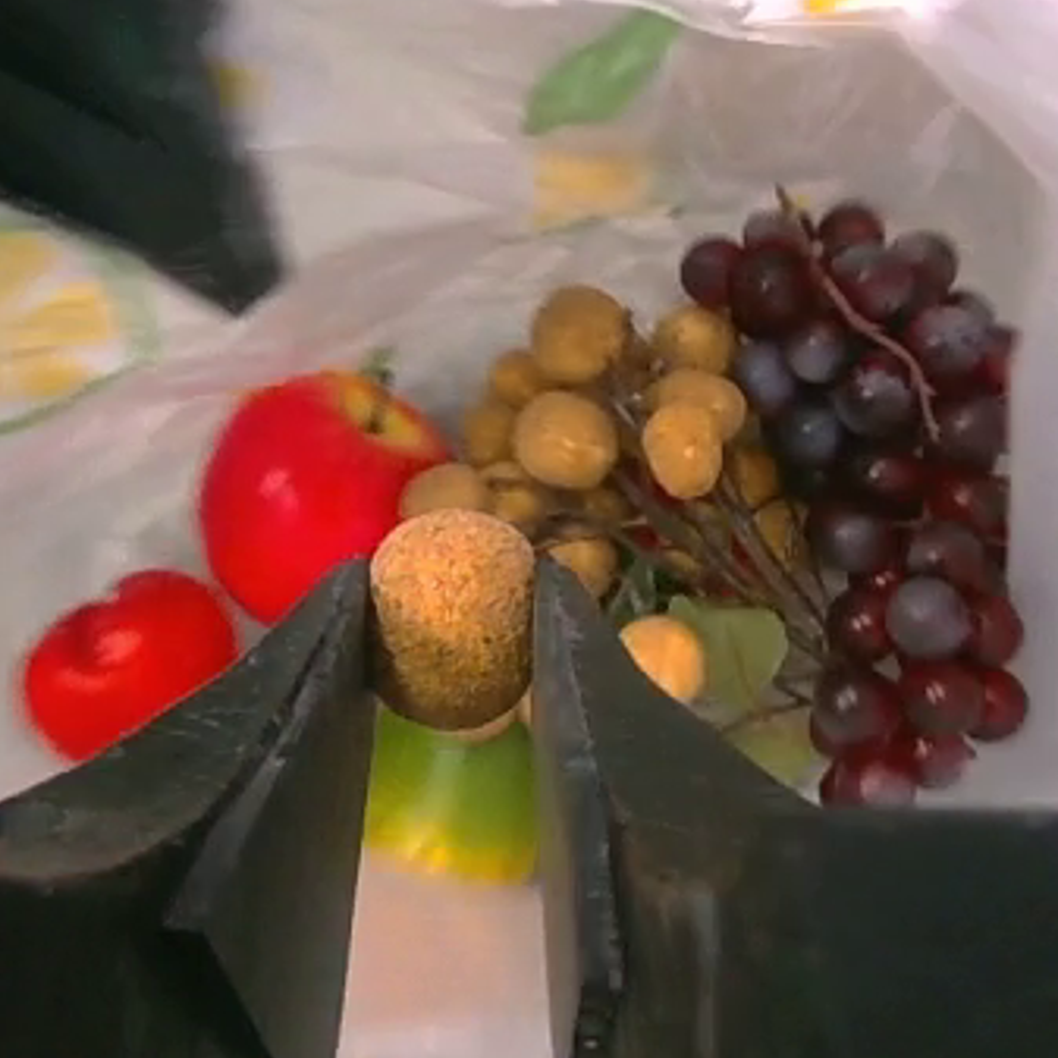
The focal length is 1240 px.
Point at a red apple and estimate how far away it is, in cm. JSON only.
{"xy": [299, 485], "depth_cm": 34.2}
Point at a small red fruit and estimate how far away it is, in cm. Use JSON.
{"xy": [120, 654], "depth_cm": 34.2}
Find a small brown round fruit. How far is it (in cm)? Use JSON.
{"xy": [450, 610], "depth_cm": 14.2}
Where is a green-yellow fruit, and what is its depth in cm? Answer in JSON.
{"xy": [456, 802], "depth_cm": 33.0}
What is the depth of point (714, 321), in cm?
35.4
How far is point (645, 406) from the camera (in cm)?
33.0
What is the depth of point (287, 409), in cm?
35.4
